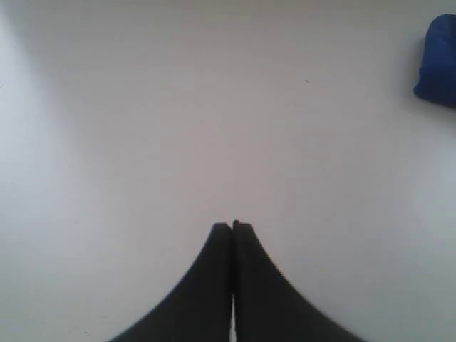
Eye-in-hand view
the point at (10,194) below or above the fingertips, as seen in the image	above
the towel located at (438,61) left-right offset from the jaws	204 mm to the right
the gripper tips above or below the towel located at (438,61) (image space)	below
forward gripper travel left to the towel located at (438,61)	254 mm
